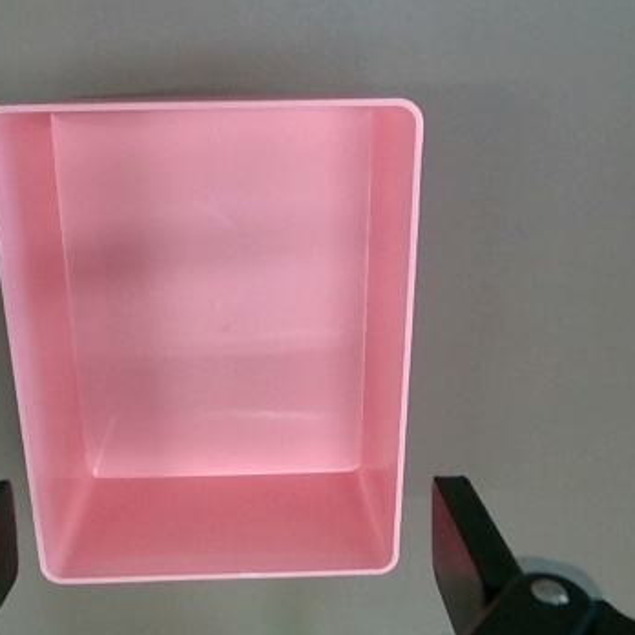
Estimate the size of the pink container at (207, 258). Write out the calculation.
Real size ~ 32.2 cm
Opposite edges: (201, 103), (208, 577)
Apparent size = sqrt((208 - 201)**2 + (577 - 103)**2) = 474 px
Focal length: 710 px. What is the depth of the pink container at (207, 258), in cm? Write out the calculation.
Depth = focal length * real size / apparent size = 710 * 32.2 / 474 = 48.2 cm
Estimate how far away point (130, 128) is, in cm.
47.8
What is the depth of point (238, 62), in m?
0.466
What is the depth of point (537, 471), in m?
0.574
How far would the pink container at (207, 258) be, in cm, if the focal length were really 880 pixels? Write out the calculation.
Depth = focal length * real size / apparent size = 880 * 32.2 / 474 = 59.8 cm
